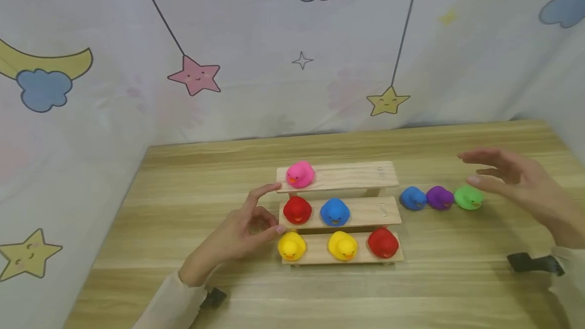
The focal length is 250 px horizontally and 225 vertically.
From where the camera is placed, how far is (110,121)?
0.552m

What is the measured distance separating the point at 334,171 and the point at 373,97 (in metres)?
0.237

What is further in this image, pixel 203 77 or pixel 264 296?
pixel 203 77

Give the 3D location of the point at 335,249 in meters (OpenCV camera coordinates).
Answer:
(0.069, 0.151, 0.390)

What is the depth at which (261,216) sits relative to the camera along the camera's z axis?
1.483 ft

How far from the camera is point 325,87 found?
546mm

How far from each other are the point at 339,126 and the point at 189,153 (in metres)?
0.395

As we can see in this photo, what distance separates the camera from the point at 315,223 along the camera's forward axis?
40.8 cm

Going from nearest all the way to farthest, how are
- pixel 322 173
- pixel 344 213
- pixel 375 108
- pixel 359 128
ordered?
pixel 344 213, pixel 322 173, pixel 375 108, pixel 359 128

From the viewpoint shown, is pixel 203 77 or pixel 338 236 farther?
pixel 203 77

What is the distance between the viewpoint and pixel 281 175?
42.5cm

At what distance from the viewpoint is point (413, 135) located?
59.4cm

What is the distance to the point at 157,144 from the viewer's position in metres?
0.640

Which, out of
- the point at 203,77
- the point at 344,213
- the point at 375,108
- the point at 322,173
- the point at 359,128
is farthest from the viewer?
the point at 359,128

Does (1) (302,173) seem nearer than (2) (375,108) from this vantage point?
Yes

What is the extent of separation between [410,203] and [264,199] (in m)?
0.294

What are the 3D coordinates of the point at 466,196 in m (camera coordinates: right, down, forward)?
(0.324, 0.067, 0.460)

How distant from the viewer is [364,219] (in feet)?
1.327

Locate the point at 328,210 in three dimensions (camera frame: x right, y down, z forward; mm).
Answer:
(57, 81, 383)

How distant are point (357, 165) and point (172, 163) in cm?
45.7

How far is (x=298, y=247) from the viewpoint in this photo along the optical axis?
1.293 ft

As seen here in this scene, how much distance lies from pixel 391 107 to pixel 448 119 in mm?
158

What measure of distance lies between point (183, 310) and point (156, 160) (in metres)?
0.428
